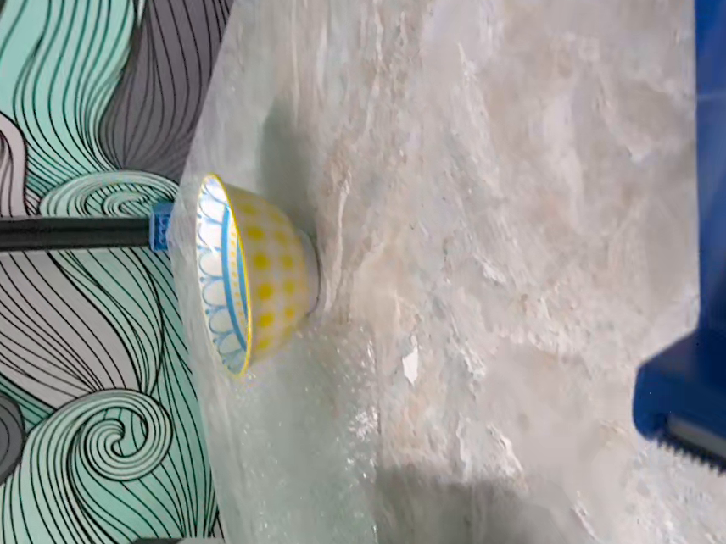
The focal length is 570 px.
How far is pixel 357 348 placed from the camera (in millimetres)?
337

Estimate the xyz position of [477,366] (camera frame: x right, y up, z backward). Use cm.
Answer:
(5.1, -3.9, -24.3)

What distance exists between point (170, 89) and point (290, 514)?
16.97 inches

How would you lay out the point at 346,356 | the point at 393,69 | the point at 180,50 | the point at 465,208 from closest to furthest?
the point at 465,208, the point at 393,69, the point at 346,356, the point at 180,50

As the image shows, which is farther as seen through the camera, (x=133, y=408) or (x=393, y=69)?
(x=133, y=408)

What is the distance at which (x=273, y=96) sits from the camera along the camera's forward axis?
0.442 metres

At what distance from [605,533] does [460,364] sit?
9.5 cm

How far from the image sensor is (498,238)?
22.9 centimetres

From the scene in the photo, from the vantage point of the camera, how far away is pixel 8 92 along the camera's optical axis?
64.6cm

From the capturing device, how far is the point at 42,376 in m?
0.820

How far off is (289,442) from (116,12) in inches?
14.99

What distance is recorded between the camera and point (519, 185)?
0.218 metres

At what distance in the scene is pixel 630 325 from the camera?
0.567ft

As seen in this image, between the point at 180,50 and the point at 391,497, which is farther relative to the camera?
the point at 180,50

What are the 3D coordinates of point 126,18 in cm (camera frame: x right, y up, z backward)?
(-19.6, 20.2, -57.8)

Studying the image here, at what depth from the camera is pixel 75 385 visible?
2.719ft

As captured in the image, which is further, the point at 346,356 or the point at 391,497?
the point at 346,356

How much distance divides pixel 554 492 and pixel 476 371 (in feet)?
0.197

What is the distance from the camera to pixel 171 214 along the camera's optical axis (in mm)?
825

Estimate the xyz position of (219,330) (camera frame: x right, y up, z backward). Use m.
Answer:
(-0.099, -0.042, -0.443)

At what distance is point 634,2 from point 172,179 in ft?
2.374

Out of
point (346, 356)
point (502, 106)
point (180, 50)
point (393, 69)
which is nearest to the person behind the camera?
point (502, 106)

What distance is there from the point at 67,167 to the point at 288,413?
18.48 inches
